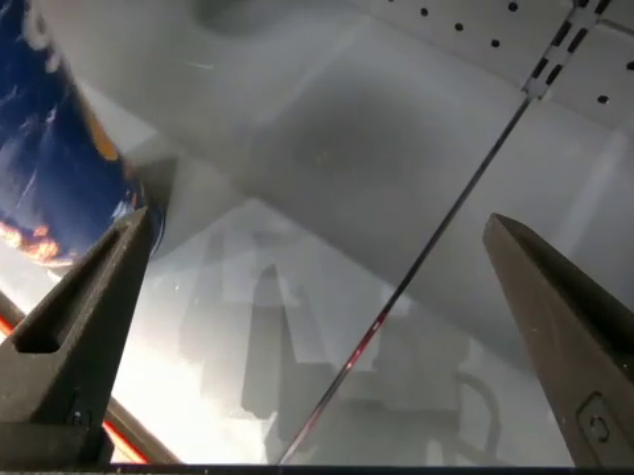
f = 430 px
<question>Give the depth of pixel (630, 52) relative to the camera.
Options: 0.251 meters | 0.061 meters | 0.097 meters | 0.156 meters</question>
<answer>0.251 meters</answer>
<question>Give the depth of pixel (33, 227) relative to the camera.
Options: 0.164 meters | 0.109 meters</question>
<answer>0.164 meters</answer>
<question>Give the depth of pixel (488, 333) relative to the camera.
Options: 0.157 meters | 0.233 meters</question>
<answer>0.233 meters</answer>
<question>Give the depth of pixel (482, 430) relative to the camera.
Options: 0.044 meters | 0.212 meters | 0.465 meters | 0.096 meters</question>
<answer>0.212 meters</answer>
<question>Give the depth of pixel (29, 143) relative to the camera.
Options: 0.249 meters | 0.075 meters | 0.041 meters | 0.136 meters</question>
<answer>0.136 meters</answer>
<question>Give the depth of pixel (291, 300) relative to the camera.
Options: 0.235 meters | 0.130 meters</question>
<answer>0.235 meters</answer>
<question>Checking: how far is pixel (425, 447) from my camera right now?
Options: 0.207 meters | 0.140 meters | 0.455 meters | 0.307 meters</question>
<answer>0.207 meters</answer>
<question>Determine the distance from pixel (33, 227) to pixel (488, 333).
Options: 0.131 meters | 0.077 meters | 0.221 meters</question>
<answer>0.221 meters</answer>
